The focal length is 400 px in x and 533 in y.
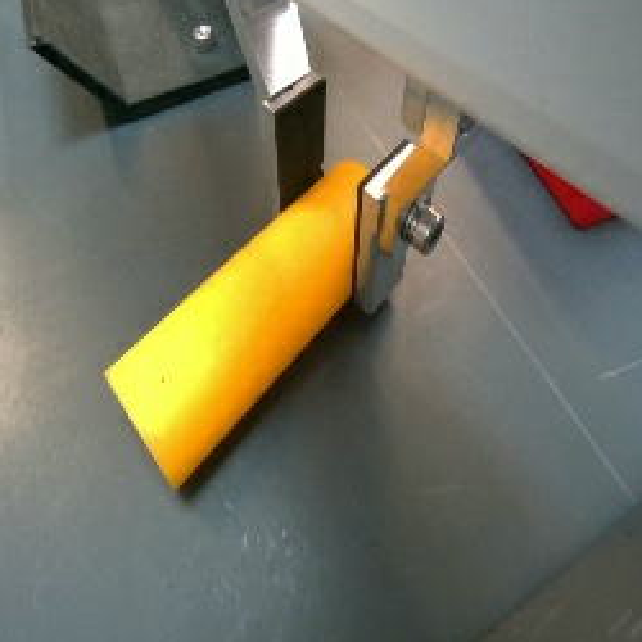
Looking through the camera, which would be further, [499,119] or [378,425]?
[378,425]

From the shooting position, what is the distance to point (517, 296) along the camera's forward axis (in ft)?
0.495

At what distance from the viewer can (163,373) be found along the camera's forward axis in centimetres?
10.8

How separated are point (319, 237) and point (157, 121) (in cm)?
11.4

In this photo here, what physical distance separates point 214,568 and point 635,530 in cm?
11.2

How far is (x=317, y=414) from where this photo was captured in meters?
0.128

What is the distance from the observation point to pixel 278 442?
0.406 feet

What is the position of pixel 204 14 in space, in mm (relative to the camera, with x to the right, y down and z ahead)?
(-67, -131, 226)

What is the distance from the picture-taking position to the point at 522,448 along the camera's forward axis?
4.91 inches

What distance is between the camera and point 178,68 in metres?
0.202

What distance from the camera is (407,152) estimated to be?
0.111 metres

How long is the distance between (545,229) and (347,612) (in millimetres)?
137

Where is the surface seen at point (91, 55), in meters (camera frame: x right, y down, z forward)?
(-0.107, -0.093, 0.184)

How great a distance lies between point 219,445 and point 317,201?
0.068m

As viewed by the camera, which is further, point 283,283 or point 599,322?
point 599,322

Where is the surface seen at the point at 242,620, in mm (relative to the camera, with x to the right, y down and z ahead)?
(-20, 58, 103)

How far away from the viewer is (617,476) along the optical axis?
12.1 cm

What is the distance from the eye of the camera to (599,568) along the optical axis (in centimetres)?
10.0

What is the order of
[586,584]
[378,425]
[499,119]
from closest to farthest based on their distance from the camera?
[499,119] → [586,584] → [378,425]

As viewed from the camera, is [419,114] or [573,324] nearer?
[419,114]

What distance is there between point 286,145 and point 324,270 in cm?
3.4

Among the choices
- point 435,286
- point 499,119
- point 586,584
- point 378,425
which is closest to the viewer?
point 499,119

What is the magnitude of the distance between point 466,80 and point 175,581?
0.110 meters
